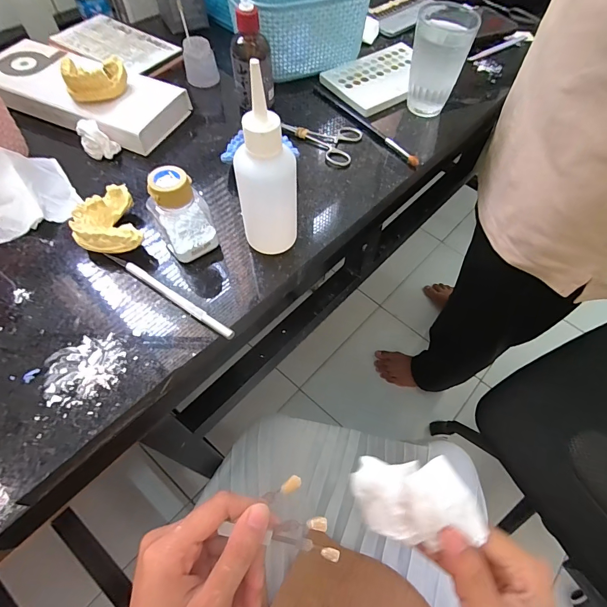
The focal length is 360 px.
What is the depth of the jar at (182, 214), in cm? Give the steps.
Edge pixels: (156, 167), (202, 256)
Actual size across the line of sight ≈ 8.5 cm
Size in the image = √((202 − 156)² + (256 − 167)²) = 100 px
Depth = focal length × actual size / size in the image = 360 × 8.5 / 100 = 30.6 cm
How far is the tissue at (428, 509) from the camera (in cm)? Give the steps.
Edge pixels: (355, 502), (478, 502)
Actual size across the line of sight ≈ 8.1 cm
Size in the image = 478 − 355 = 123 px
Depth = focal length × actual size / size in the image = 360 × 8.1 / 123 = 23.7 cm
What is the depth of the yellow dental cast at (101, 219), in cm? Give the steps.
Edge pixels: (71, 234), (143, 234)
Actual size across the line of sight ≈ 6.4 cm
Size in the image = 143 − 71 = 72 px
Depth = focal length × actual size / size in the image = 360 × 6.4 / 72 = 32.0 cm
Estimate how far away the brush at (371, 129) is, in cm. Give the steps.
Edge pixels: (314, 87), (418, 166)
Actual size across the line of sight ≈ 15.7 cm
Size in the image = √((418 − 314)² + (166 − 87)²) = 131 px
Depth = focal length × actual size / size in the image = 360 × 15.7 / 131 = 43.1 cm
